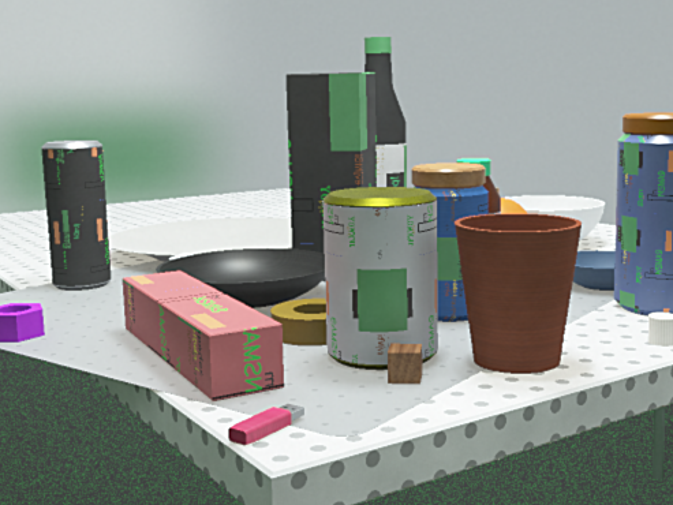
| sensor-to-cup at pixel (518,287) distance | 0.546 m |
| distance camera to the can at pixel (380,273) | 0.564 m |
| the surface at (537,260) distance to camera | 0.541 m |
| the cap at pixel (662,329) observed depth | 0.611 m |
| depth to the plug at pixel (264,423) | 0.472 m |
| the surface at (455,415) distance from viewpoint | 0.498 m |
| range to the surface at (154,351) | 0.630 m |
